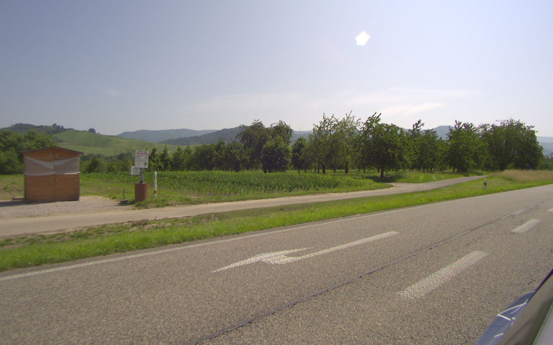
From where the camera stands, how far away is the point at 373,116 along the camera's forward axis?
3852cm

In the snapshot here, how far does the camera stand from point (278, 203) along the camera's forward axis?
49.4ft

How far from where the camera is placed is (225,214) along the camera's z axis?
10937 mm

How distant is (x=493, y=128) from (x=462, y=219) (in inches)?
2827

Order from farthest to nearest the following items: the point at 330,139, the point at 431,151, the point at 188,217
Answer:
the point at 431,151 > the point at 330,139 > the point at 188,217

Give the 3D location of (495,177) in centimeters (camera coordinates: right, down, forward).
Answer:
(2787, 62, 3847)

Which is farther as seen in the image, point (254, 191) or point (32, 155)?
point (254, 191)

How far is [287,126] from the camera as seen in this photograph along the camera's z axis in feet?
204

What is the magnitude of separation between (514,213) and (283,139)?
4904 centimetres

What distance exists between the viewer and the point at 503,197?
16.1 m

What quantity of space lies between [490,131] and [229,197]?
215 ft

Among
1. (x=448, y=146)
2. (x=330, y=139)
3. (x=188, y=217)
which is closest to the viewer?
(x=188, y=217)

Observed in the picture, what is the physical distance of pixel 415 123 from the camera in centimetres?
5412

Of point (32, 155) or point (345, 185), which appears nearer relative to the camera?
point (32, 155)

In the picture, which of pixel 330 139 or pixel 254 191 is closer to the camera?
pixel 254 191

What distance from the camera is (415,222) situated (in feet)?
27.5

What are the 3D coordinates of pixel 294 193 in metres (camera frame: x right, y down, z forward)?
(1.18, 1.32, 19.25)

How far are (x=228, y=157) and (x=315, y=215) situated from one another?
4415 cm

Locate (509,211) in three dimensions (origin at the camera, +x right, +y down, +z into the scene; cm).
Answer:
(821, 134, 1068)

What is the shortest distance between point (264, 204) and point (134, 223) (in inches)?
272

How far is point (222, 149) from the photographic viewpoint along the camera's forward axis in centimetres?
5403

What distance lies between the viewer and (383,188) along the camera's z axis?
26.8 meters

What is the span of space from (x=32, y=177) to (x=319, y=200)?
14.1 m
